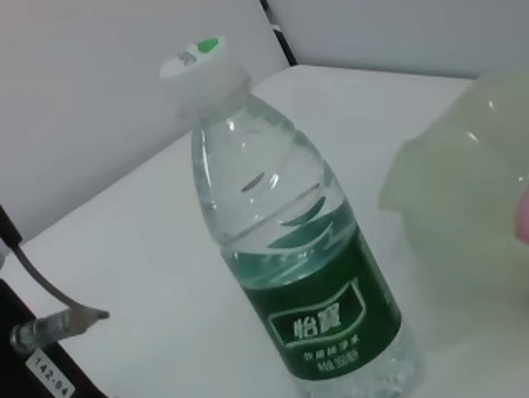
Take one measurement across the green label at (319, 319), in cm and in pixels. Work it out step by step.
True span: about 5.4 cm
Opposite edges: (275, 342), (385, 286)
Apparent span = sqrt((385 - 275)^2 + (342 - 286)^2) = 123 px
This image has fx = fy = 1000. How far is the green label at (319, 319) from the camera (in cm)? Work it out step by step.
Depth = focal length * true span / apparent span = 1000 * 5.4 / 123 = 43.9 cm
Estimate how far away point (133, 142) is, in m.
0.906
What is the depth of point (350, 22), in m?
0.826
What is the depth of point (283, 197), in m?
0.409
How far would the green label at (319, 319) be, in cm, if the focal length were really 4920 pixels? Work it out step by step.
Depth = focal length * true span / apparent span = 4920 * 5.4 / 123 = 216.0 cm
